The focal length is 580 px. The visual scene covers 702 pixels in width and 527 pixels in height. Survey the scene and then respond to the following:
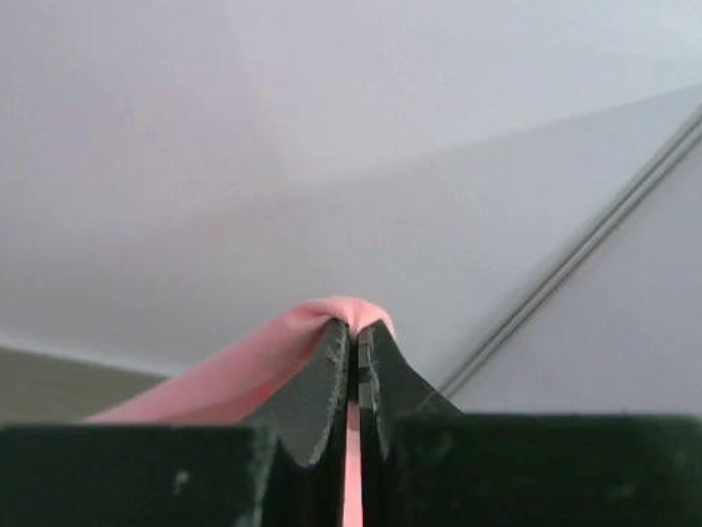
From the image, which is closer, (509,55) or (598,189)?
(509,55)

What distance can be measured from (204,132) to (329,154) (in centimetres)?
17.0

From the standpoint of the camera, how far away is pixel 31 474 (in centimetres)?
3.3

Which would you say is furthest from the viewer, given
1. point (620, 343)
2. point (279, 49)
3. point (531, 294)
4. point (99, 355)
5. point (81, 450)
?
point (531, 294)

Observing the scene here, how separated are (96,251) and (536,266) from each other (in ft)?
2.468

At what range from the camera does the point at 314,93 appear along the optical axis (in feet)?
2.395

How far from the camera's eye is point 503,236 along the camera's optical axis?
1002mm

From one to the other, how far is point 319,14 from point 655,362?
2.430ft

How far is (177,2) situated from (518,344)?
86.1 centimetres

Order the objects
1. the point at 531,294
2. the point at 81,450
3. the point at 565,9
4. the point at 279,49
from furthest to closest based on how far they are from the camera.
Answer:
1. the point at 531,294
2. the point at 565,9
3. the point at 279,49
4. the point at 81,450

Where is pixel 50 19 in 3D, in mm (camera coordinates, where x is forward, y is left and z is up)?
(590, 305, 248)

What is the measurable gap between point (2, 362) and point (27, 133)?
1.108 feet

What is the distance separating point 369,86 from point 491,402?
27.78 inches

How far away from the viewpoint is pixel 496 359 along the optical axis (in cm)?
117.9

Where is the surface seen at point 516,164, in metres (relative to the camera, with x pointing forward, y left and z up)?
(0.907, -0.264, 0.157)

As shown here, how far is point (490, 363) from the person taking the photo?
1.186 m

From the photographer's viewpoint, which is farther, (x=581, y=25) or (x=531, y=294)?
(x=531, y=294)

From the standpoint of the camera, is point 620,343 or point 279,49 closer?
point 279,49

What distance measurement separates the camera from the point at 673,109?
935 millimetres

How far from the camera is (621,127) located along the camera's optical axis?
926 millimetres

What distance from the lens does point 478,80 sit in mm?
790

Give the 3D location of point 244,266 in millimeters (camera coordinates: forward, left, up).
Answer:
(866, 158, -4)

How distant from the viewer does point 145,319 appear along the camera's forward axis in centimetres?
86.7
